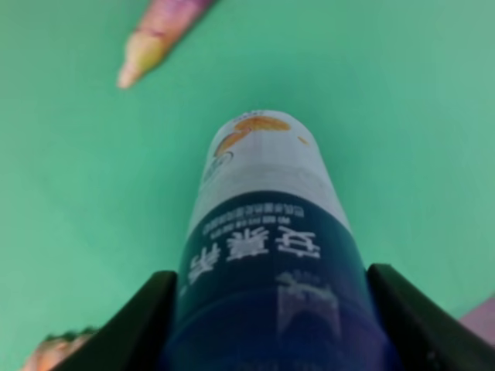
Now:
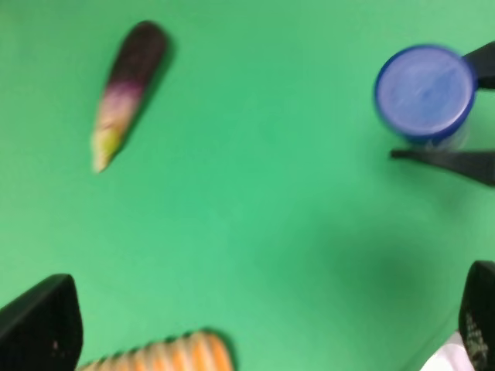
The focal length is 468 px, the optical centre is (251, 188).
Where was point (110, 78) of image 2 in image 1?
out of view
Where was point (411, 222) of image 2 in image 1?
[429, 236]
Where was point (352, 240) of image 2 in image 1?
[371, 244]
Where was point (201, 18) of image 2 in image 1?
out of view
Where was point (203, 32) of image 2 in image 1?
out of view
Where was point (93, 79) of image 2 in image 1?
out of view
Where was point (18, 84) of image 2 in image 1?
out of view
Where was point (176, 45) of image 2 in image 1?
out of view
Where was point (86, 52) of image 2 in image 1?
out of view
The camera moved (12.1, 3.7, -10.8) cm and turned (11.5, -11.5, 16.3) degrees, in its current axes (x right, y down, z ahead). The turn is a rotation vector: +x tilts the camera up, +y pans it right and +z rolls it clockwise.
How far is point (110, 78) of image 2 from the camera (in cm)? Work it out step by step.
Same point in image 1: out of view, so can't triangulate
Depth ≈ 47.5 cm
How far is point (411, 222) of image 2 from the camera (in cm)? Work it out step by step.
Same point in image 1: (429, 236)
Lens distortion: small
Corrected for the turn = (429, 236) rotated by (-11.5, 11.5, -16.3) degrees = (576, 269)
Disparity in x = 576 − 411 = 165 px
Pixels from centre = 576 − 251 = 325 px
Depth = (focal length × move right − pixels from centre × move ahead) / disparity = (468 × 12.1 − 325 × (-10.8)) / 165 = (5662.8 − (-3510)) / 165 = 9172.8 / 165 = 55.6 cm
